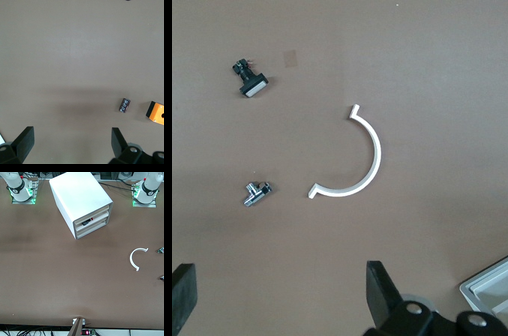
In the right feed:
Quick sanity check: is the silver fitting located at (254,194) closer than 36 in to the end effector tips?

Yes

